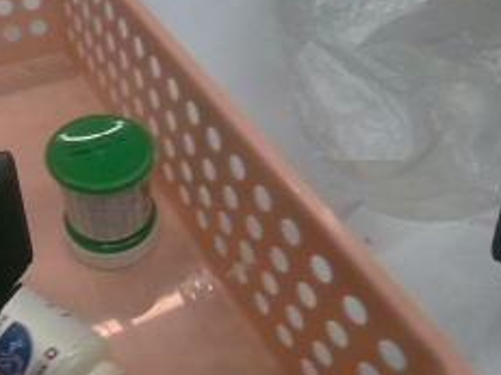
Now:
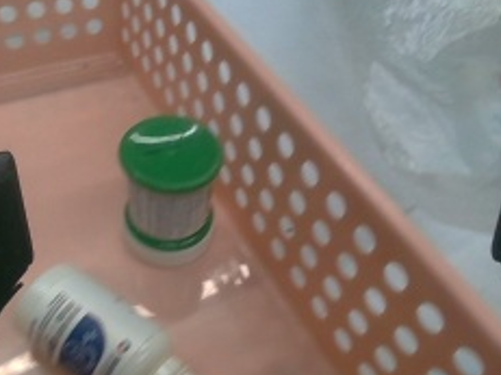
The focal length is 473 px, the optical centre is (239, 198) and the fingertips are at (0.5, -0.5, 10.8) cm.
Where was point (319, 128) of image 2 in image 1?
[242, 121]
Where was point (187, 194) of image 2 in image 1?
[117, 193]
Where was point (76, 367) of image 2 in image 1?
out of view
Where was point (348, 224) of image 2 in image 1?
[274, 217]
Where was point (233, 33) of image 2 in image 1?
[161, 28]
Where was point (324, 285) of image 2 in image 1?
[262, 280]
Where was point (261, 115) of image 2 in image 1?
[190, 110]
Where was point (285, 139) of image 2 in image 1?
[213, 133]
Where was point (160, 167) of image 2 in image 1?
[87, 168]
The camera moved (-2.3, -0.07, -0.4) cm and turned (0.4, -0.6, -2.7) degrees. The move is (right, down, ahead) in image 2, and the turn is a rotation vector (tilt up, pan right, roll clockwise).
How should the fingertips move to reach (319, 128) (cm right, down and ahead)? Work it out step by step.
Match in image 1: (242, 121)
Lens distortion: small
With the camera's turn undone = (242, 121) rotated by (-0.4, 0.6, 2.7) degrees = (250, 125)
Parallax in x = 250 - 319 = -69 px
Pixels from centre = 250 - 239 = 11 px
Depth = (focal length * move right - pixels from centre * move ahead) / parallax = (473 * (-2.3) - 11 * (-0.4)) / (-69) = (-1087.9 - (-4.4)) / (-69) = -1083.5 / (-69) = 15.7 cm
Right of the camera = (x - centre x) * depth / focal length = (319 - 239) * 15.7 / 473 = 2.7 cm
Down from the camera = (y - centre y) * depth / focal length = (128 - 198) * 15.7 / 473 = -2.3 cm
From the fingertips = (right, down, depth) - fingertips = (2.7, -2.3, 15.7) - (0.5, -0.5, 10.8) = (2.2, -1.8, 4.9) cm
Between the fingers? no
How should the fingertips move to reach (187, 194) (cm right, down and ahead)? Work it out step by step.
Match in image 1: (117, 193)
Lens distortion: small
With the camera's turn undone = (117, 193) rotated by (-0.4, 0.6, 2.7) degrees = (123, 191)
Parallax in x = 123 - 187 = -64 px
Pixels from centre = 123 - 239 = -116 px
Depth = (focal length * move right - pixels from centre * move ahead) / parallax = (473 * (-2.3) - (-116) * (-0.4)) / (-64) = (-1087.9 - 46.4) / (-64) = -1134.3 / (-64) = 17.7 cm
Right of the camera = (x - centre x) * depth / focal length = (187 - 239) * 17.7 / 473 = -1.9 cm
Down from the camera = (y - centre y) * depth / focal length = (194 - 198) * 17.7 / 473 = -0.1 cm
From the fingertips = (right, down, depth) - fingertips = (-1.9, -0.1, 17.7) - (0.5, -0.5, 10.8) = (-2.4, 0.4, 6.9) cm
Between the fingers? no
